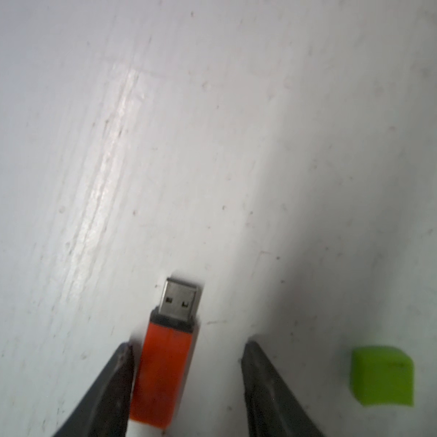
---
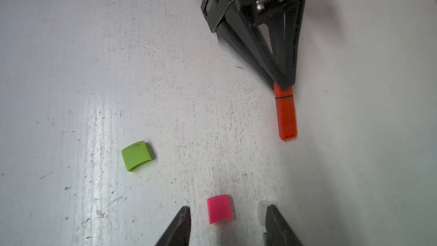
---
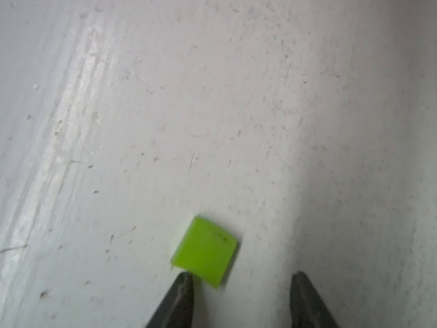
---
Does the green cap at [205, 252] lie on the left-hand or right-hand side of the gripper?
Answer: left
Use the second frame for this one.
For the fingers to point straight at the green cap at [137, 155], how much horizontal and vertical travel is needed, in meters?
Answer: left 0.07 and up 0.00
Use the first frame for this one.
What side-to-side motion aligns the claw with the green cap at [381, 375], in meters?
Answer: right 0.07
